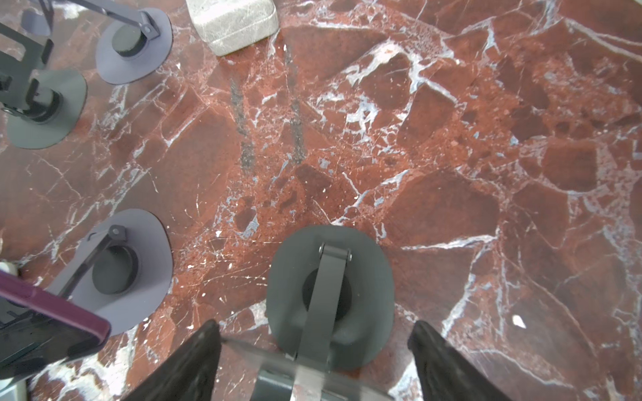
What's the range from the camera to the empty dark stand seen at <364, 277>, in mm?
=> About 147 mm from the camera.
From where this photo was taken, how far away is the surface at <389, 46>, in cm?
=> Close to 18.7 cm.
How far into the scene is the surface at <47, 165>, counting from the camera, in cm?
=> Depth: 20.4 cm.
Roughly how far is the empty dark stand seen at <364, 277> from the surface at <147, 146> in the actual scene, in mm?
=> Around 205 mm.
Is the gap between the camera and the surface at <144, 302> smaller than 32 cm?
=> Yes
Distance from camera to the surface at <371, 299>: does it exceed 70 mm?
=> Yes
